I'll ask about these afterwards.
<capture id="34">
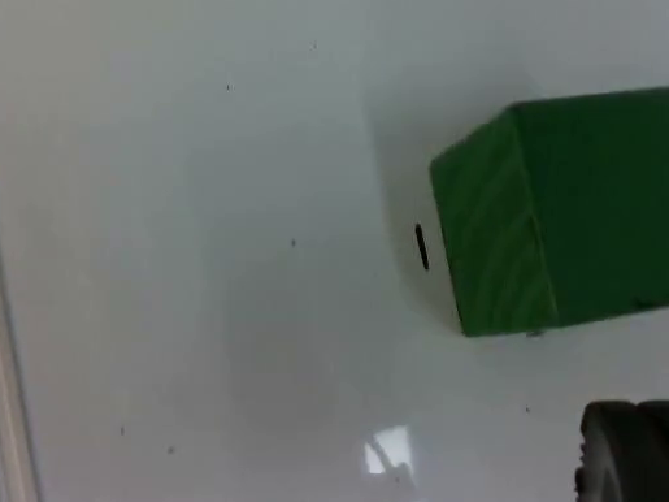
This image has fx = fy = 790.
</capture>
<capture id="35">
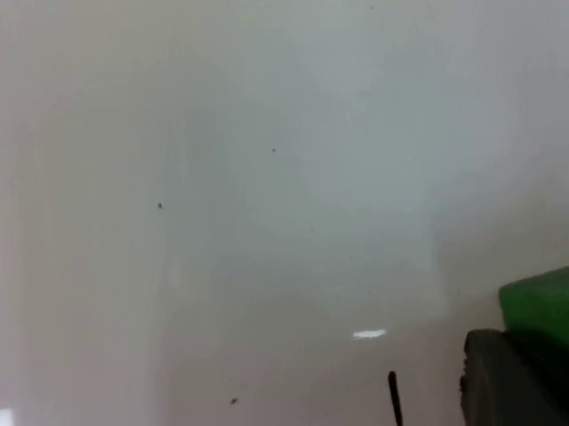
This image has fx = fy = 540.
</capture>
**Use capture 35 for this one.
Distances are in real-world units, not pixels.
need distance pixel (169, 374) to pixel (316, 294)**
3.8 centimeters

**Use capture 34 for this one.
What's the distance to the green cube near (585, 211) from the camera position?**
17.7 centimeters

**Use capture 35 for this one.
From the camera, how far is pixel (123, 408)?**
12.0 centimeters

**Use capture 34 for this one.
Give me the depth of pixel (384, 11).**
23.8 centimeters

